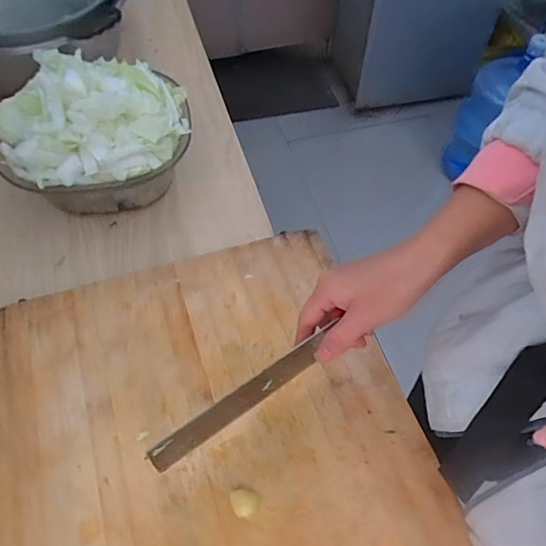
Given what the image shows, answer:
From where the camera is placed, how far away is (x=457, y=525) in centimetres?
36.2

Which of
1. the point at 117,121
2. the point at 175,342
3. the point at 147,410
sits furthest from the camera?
the point at 117,121

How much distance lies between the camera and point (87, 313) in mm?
468

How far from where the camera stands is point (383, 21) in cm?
148.5

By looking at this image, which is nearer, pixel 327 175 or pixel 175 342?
pixel 175 342

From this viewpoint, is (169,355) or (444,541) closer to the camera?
(444,541)

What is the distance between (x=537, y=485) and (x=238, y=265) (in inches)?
13.29

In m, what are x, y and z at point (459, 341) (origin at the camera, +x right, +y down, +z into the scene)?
(0.148, 0.054, 0.359)

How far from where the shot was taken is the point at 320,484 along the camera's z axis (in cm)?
38.2

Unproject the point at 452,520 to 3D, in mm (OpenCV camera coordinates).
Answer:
(147, 203, 365)

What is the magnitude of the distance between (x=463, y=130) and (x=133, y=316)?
4.149 feet

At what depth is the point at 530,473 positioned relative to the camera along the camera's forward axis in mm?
291

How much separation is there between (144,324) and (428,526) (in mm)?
315

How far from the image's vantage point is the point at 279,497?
1.235ft

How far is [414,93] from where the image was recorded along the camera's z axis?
1749 mm

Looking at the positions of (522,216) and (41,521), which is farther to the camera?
(41,521)

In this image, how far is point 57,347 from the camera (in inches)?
17.67

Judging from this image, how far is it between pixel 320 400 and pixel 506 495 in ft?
0.553

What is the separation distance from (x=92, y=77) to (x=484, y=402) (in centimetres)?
49.1

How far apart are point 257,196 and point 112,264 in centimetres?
19.9

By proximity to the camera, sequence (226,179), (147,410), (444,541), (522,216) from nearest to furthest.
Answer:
1. (522,216)
2. (444,541)
3. (147,410)
4. (226,179)

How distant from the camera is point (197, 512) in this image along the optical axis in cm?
36.8

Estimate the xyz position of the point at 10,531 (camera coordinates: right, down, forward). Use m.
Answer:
(-0.208, 0.205, 0.362)
